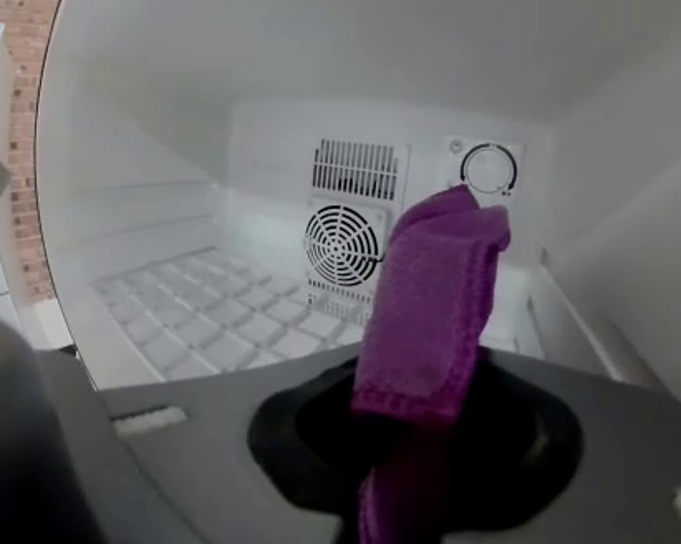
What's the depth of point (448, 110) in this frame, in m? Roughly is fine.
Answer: Along the camera's viewing axis, point (448, 110) is 0.15 metres out.
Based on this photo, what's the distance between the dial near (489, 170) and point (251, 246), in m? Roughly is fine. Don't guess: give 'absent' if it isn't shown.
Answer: The 3D distance between the dial near (489, 170) and point (251, 246) comes to 0.28 metres.
